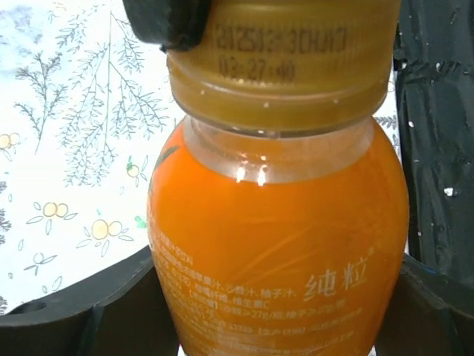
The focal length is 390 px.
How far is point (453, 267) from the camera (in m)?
0.25
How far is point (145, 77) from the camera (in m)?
0.28
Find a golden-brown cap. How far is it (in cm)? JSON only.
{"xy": [293, 54], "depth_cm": 5.3}
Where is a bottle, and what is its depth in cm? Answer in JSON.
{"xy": [278, 197], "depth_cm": 6.7}
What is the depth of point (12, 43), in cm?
28.2
